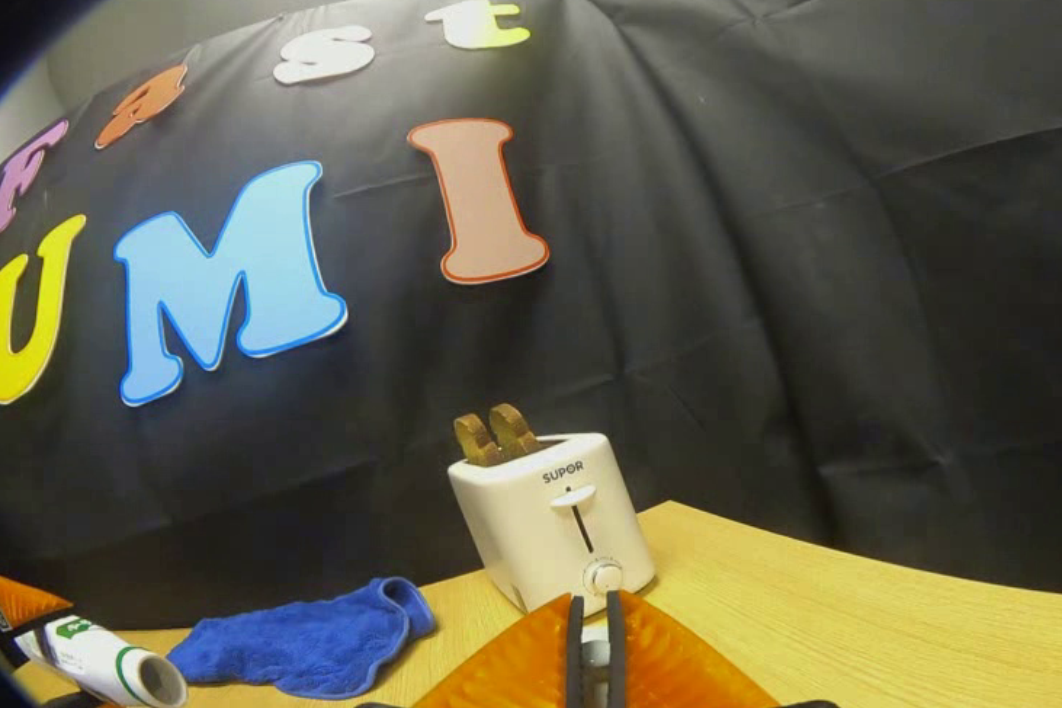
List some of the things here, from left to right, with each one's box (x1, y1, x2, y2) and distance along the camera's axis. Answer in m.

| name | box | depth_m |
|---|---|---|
| blue letter M | [113, 161, 347, 407] | 0.496 |
| blue cloth | [167, 577, 436, 699] | 0.342 |
| white toaster | [447, 433, 655, 616] | 0.352 |

